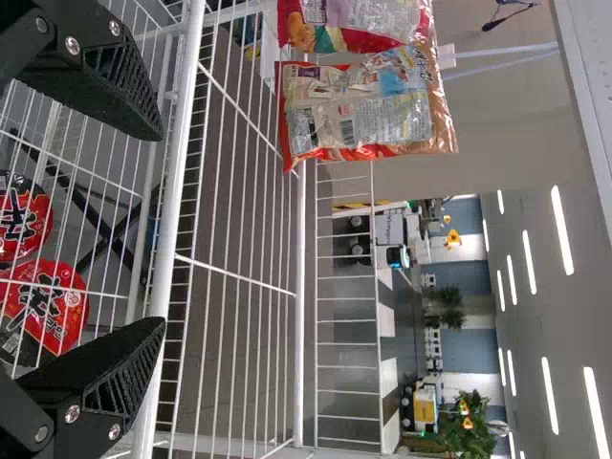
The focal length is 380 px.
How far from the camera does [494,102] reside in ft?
4.798

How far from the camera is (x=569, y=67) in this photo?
0.445m

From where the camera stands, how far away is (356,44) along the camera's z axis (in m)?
0.542

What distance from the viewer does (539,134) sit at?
150.5cm

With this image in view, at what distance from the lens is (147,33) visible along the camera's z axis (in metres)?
0.707

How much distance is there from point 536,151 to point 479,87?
39.8 cm

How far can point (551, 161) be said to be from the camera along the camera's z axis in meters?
1.678

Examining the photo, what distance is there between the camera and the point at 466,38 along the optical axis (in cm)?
158.7

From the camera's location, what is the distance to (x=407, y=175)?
1831 mm

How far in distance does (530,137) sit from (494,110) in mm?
210

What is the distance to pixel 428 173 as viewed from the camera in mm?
1802

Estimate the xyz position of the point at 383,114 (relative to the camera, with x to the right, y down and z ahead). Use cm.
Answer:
(9.3, -14.4, 47.8)

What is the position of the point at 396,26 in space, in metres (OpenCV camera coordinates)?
(0.121, -0.283, 0.525)

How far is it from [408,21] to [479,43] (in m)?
1.274

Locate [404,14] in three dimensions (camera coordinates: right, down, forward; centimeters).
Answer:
(13.2, -30.0, 52.6)
